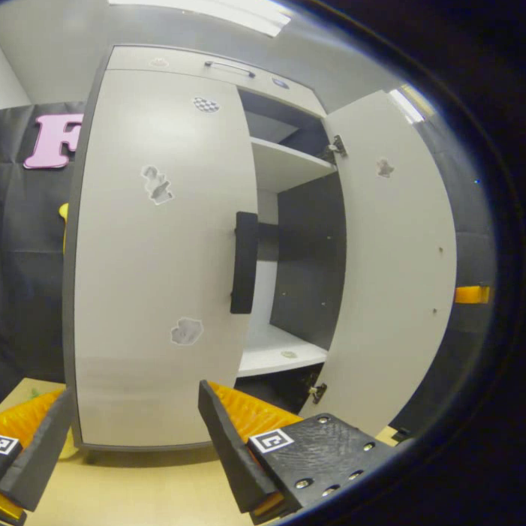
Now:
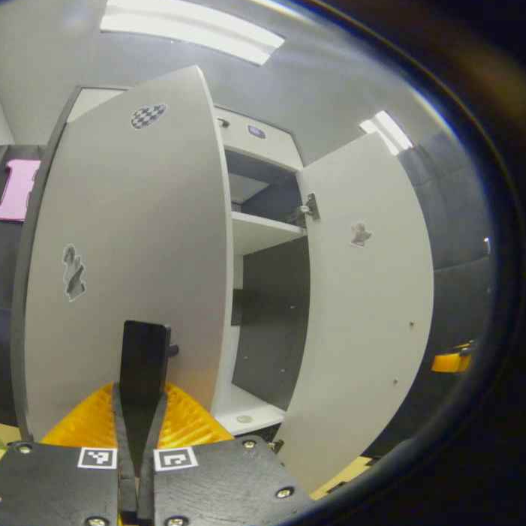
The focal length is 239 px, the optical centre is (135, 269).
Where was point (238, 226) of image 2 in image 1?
[275, 157]
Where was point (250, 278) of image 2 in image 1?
[284, 213]
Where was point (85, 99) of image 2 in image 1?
[118, 55]
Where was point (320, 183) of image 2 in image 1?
[343, 127]
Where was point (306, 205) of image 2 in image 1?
[333, 145]
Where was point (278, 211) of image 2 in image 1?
[310, 149]
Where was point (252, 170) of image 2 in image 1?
[282, 115]
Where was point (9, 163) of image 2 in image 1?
[38, 119]
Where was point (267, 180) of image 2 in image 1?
[296, 124]
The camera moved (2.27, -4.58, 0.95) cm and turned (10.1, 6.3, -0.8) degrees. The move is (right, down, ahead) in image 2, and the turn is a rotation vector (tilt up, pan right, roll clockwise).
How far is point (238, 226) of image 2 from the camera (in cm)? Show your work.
Match in image 1: (275, 157)
Lens distortion: too large to triangulate
Estimated depth ≈ 21.9 cm
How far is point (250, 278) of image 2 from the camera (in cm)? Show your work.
Match in image 1: (284, 213)
Lens distortion: too large to triangulate
Estimated depth ≈ 31.6 cm
